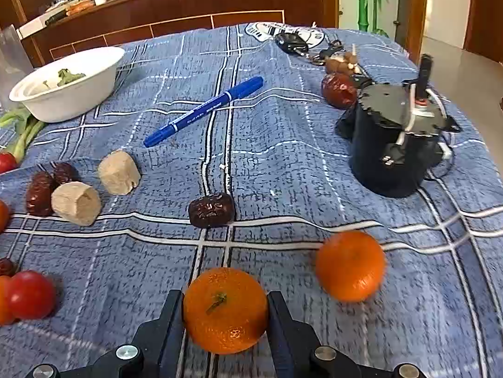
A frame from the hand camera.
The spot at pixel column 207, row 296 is 3.6 cm above the table.
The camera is 13.2 cm above the table.
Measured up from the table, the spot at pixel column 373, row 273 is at 2.0 cm.
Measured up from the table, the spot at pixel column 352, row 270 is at 2.1 cm.
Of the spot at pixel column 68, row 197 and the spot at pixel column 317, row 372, the spot at pixel column 68, row 197 is lower.
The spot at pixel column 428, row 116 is 5.1 cm above the table.
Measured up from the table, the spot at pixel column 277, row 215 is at 0.0 cm.
